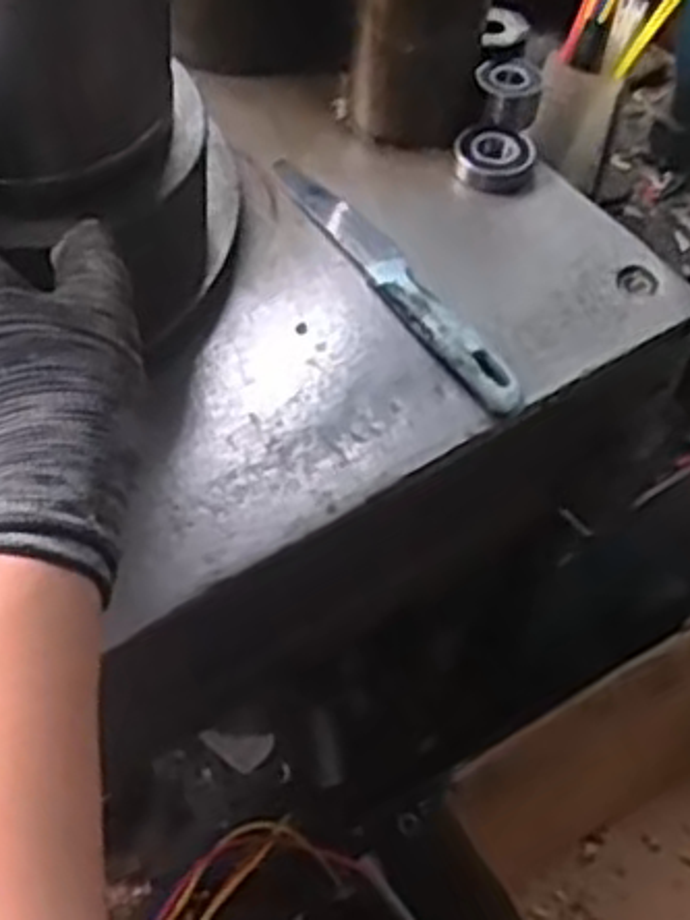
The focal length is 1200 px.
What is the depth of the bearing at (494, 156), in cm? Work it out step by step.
Endpoints: (453, 160), (537, 160)
Actual span ≈ 4.2 cm
Span in pixels = 537 − 453 = 84 px
Depth = focal length × actual span / span in pixels = 1200 × 4.2 / 84 = 60.0 cm
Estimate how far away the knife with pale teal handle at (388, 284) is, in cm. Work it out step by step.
Endpoints: (281, 158), (518, 410)
Actual span ≈ 16.1 cm
Span in pixels = √((518 − 281)² + (410 − 158)²) = 346 px
Depth = focal length × actual span / span in pixels = 1200 × 16.1 / 346 = 55.8 cm
